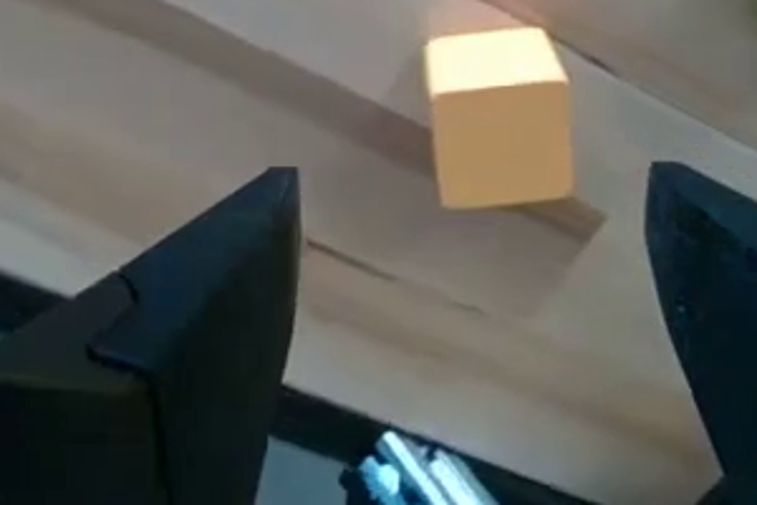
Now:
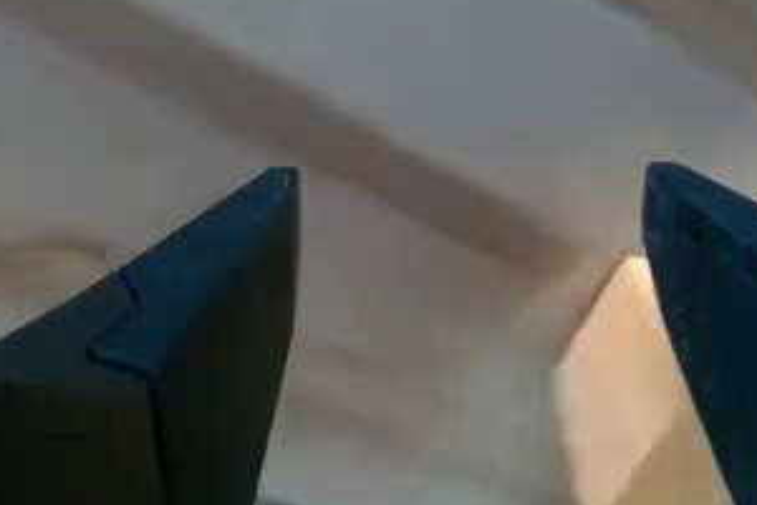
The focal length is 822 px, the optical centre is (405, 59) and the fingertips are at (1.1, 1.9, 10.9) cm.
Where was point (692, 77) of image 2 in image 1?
[648, 102]
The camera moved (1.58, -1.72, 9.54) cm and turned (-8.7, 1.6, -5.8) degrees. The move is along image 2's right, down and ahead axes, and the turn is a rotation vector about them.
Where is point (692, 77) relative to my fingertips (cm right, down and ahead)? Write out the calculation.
In image 1: (648, 102)
Lens distortion: small
With the camera's turn undone = (648, 102) rotated by (8.7, -1.6, 5.8) degrees = (624, 0)
Shift in y = 0 - 77 = -77 px
Pixels from centre = 0 - 59 = -59 px
Depth = (focal length × move down - pixels from centre × move ahead) / shift = (822 × (-1.72) - (-59) × 9.54) / (-77) = (-1413.84 - (-562.86)) / (-77) = -850.98 / (-77) = 11.1 cm
Right of the camera = (x - centre x) × depth / focal length = (692 - 405) × 11.1 / 822 = 3.9 cm
Down from the camera = (y - centre y) × depth / focal length = (77 - 59) × 11.1 / 822 = 0.2 cm
Offset = (right, down, depth) - fingertips = (3.9, 0.2, 11.1) - (1.1, 1.9, 10.9) = (2.8, -1.7, 0.2) cm
Between the fingers? maybe
